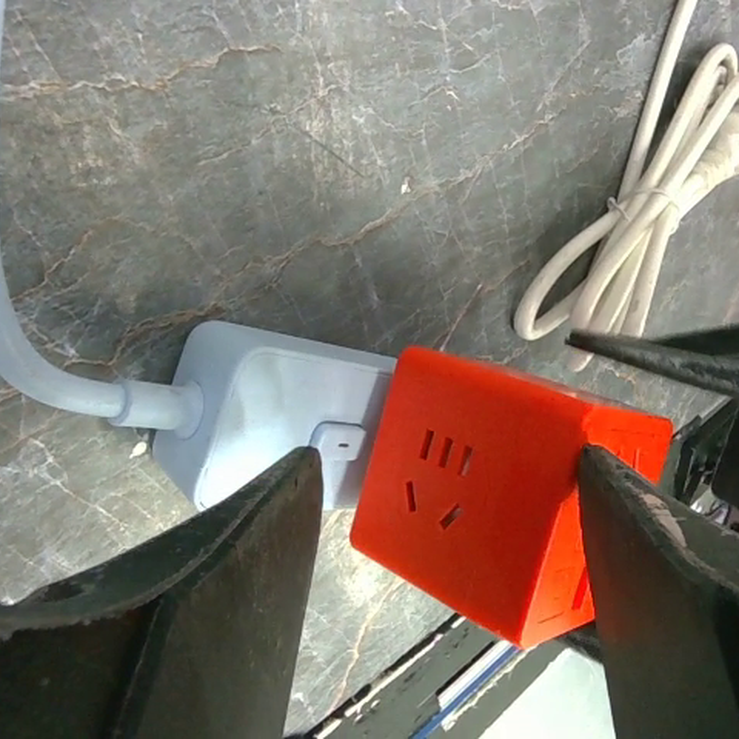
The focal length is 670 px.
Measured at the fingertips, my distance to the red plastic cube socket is 0.019 metres.
